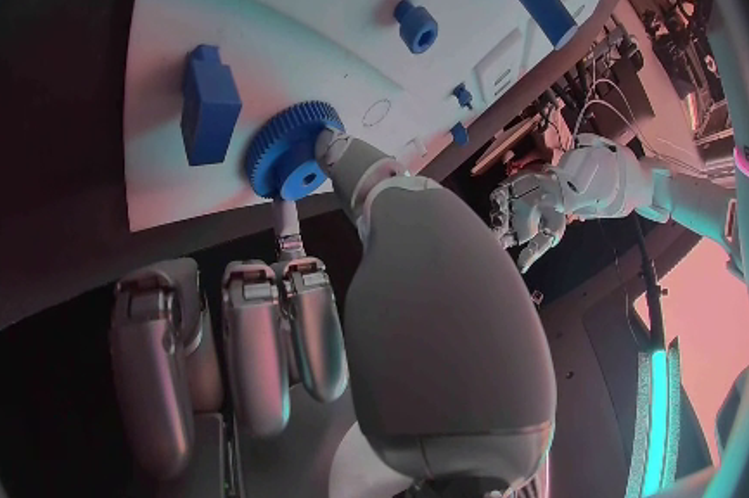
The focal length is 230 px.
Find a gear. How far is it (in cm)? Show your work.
Pixel: (281, 161)
Edges: (256, 191), (336, 111)
Size in pixels = sqrt((336 - 256)**2 + (191 - 111)**2) = 113 px
Actual size ~ 5.8 cm
Depth = focal length * actual size / size in pixels = 230 * 5.8 / 113 = 11.8 cm
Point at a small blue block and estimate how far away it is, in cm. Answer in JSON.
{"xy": [211, 104], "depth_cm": 5.1}
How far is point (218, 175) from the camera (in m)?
0.11
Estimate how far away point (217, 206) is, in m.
0.13
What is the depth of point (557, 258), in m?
2.05
